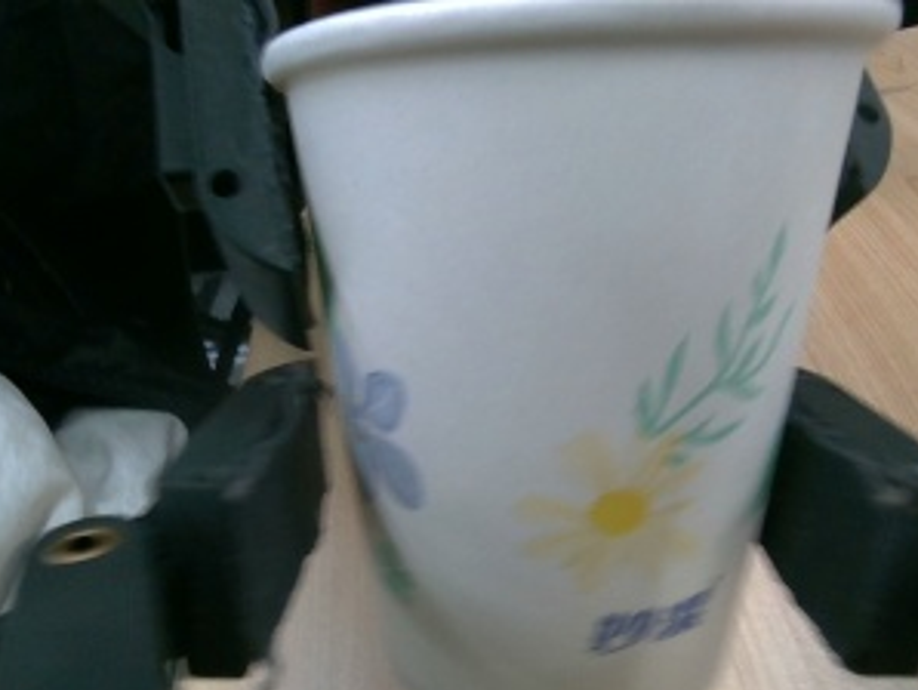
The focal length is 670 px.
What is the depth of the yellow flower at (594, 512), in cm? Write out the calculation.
Actual size ≈ 1.7 cm
Edge pixels: (518, 509), (675, 516)
Size in the image = √((675 - 518)² + (516 - 509)²) = 157 px
Depth = focal length · actual size / size in the image = 670 · 1.7 / 157 = 7.3 cm
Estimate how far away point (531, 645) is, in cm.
7.9
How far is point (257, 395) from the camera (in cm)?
8.8
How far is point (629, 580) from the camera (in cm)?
7.6
